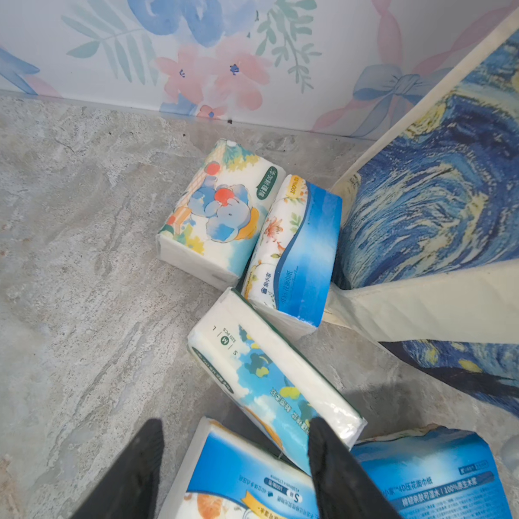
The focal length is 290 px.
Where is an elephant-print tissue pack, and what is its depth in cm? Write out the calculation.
Location: (206, 238)
Edges: (190, 273), (252, 153)
Size in the image = √((252 − 190)² + (273 − 153)²) = 135 px
True size ≈ 14.3 cm
Distance from the camera = focal length × true size / size in the image = 290 × 14.3 / 135 = 30.7 cm
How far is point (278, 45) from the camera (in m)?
0.349
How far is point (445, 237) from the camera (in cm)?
19.7
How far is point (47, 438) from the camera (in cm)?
25.3
